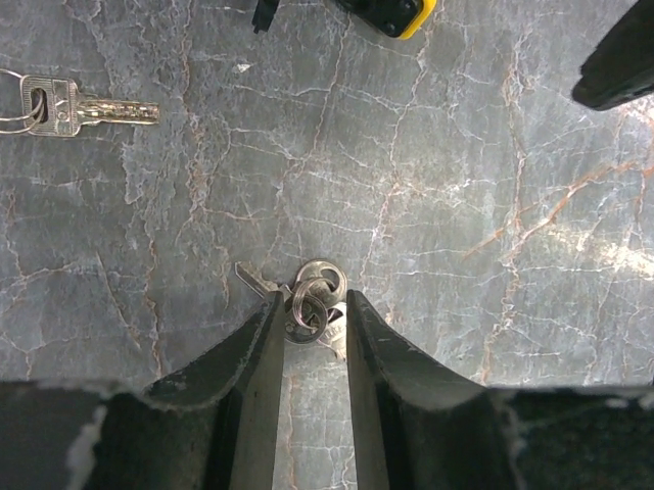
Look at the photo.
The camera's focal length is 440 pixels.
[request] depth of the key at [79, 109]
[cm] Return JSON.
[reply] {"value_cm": 14.1}
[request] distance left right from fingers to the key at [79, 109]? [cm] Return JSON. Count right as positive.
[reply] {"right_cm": -7.5}
